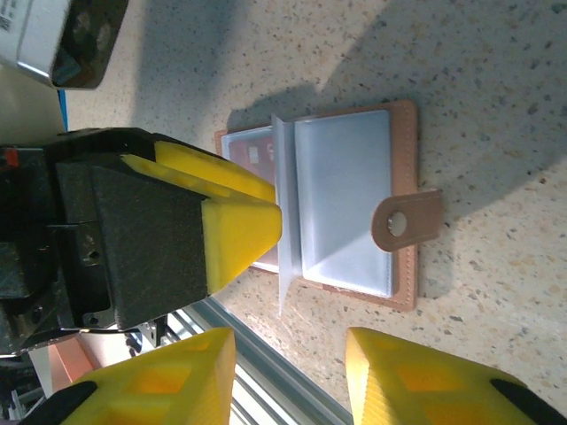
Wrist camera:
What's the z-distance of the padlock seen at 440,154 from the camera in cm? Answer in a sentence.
I can't spot any padlock.
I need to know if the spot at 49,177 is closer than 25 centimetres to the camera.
Yep
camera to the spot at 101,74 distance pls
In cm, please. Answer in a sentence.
The depth is 14.3 centimetres.
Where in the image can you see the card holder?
345,204
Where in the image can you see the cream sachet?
The camera can't see the cream sachet from here.
